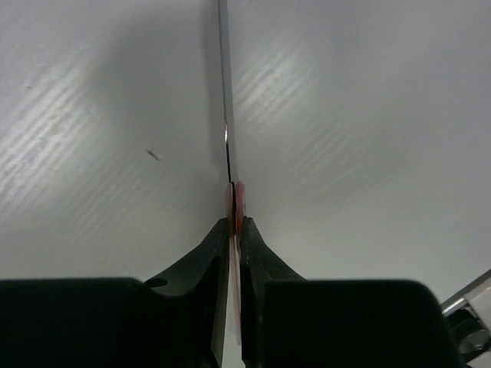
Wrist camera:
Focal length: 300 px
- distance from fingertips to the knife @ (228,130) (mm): 46
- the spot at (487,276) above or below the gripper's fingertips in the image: below
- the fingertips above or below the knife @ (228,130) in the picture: below
